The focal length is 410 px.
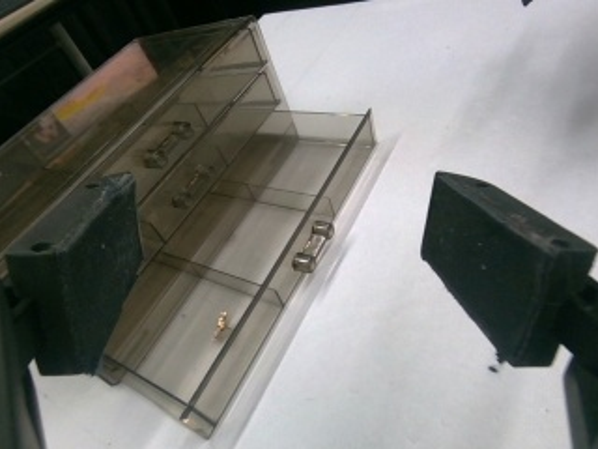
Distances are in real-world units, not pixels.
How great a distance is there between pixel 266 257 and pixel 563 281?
7.90 inches

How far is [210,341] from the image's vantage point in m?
0.232

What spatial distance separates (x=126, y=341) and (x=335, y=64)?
32.9cm

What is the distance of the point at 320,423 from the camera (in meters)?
0.187

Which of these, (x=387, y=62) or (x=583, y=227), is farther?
(x=387, y=62)

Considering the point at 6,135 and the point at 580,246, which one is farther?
the point at 6,135

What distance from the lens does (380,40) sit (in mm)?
429

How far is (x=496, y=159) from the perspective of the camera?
267 mm

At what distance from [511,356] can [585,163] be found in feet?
0.691

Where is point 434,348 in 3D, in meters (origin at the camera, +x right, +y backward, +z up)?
(0.063, -0.197, -0.059)

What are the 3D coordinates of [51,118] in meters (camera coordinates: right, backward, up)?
(-0.180, -0.279, 0.077)

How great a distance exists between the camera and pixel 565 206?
0.230 meters

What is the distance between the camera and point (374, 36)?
0.440 m

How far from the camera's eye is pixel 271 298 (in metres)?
0.225

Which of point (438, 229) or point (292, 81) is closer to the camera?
point (438, 229)

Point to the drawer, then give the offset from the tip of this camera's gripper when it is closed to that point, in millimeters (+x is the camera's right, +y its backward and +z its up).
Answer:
(240, 281), offset (-33, -148, -41)

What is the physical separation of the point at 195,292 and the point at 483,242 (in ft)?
0.669

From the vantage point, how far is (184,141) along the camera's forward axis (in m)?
0.244
